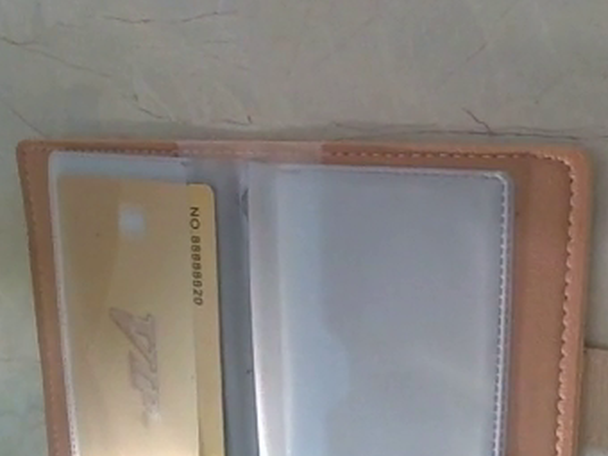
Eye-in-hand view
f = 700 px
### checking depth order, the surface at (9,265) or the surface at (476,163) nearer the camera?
The surface at (476,163).

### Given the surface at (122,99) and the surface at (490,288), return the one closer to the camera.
The surface at (490,288).

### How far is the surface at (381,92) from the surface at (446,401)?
71 mm.

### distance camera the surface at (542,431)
144 mm.

